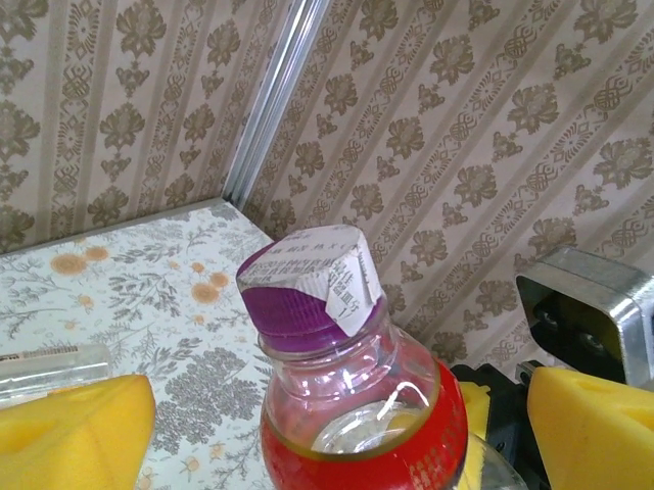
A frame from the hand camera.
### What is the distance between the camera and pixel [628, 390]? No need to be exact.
Approximately 8 cm.

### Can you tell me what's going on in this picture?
A clear bottle with a purple cap and a red label stands between two yellow gripper fingers, with a floral-patterned surface and patterned wallpaper behind it.

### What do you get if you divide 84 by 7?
Dividing 84 by 7 gives 12.

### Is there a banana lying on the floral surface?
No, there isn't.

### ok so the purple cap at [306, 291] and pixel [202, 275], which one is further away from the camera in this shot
Pixel [202, 275], by depth.

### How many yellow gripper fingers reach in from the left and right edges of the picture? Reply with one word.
Two

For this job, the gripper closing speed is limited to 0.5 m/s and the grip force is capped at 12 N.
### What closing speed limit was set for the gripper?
0.5 m/s

